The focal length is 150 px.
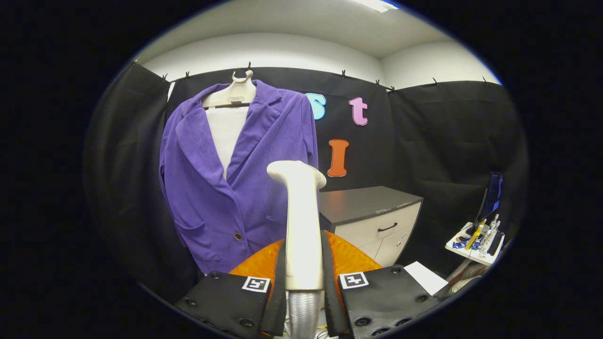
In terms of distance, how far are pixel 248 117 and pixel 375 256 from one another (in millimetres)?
801

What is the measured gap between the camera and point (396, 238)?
60.7 centimetres

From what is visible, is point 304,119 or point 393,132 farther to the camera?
point 393,132

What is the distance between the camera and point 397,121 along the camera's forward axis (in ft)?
4.058

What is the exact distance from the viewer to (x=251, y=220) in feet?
1.102

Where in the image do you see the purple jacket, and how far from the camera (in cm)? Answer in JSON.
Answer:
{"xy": [210, 197], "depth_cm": 31.1}

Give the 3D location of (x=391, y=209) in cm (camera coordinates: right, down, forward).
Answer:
(33.3, 15.0, 52.4)

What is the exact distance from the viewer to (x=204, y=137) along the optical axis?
0.302 meters

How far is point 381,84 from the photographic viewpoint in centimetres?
126.7

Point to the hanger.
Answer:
[234,92]

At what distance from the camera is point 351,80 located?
1096 millimetres

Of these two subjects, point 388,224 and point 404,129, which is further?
point 404,129

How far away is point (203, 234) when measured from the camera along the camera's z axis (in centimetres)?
30.8

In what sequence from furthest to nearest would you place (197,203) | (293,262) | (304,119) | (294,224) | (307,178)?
1. (304,119)
2. (197,203)
3. (307,178)
4. (294,224)
5. (293,262)

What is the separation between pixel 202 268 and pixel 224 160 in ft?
1.336

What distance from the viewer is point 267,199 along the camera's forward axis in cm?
35.2

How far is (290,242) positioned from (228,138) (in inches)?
12.86

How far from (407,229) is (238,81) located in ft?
3.300

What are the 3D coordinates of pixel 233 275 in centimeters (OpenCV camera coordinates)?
(-4.1, 6.5, 6.2)
